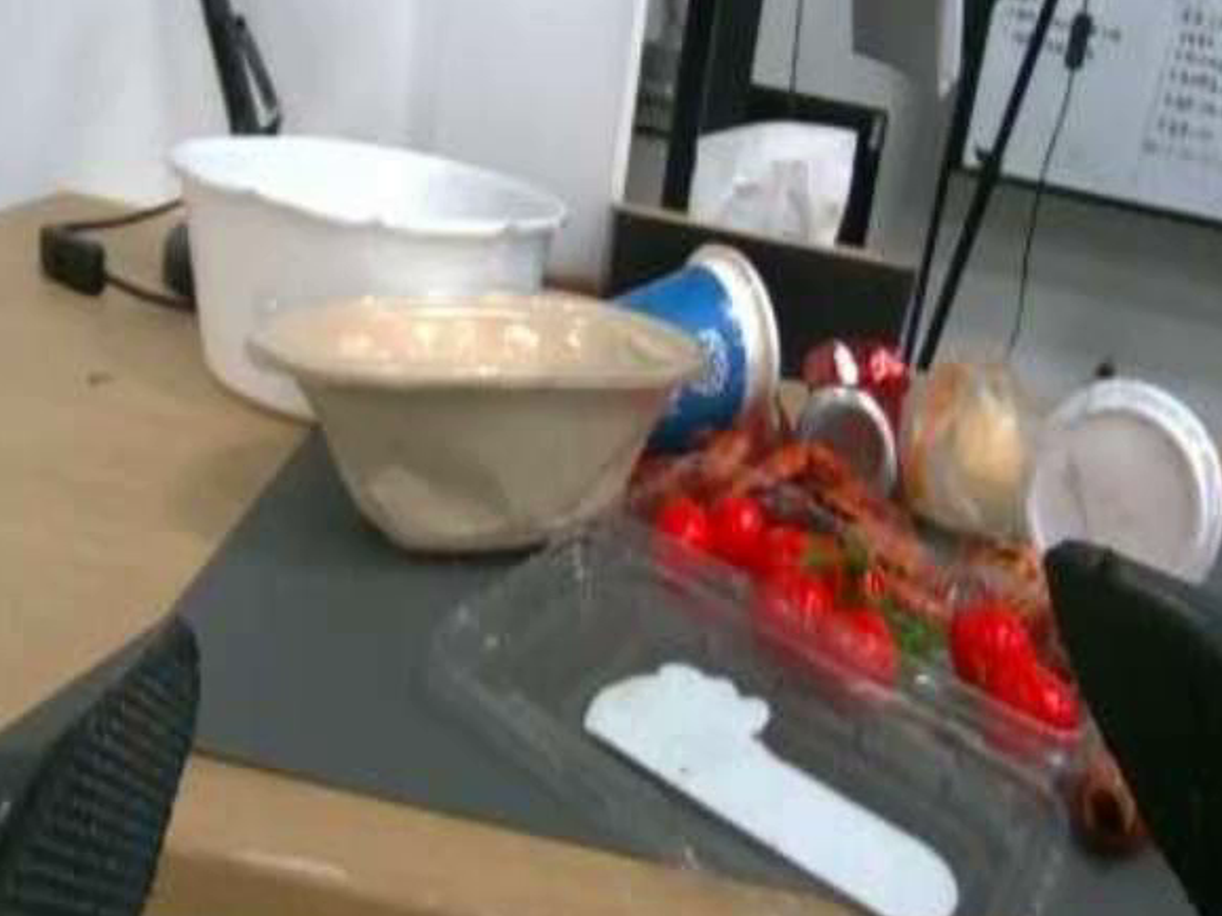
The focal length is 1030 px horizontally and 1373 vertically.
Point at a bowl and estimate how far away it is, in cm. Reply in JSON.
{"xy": [294, 216], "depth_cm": 48.3}
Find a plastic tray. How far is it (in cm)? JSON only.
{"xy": [596, 613], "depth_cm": 38.9}
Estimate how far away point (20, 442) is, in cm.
46.5
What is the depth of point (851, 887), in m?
0.30
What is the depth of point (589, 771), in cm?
31.4
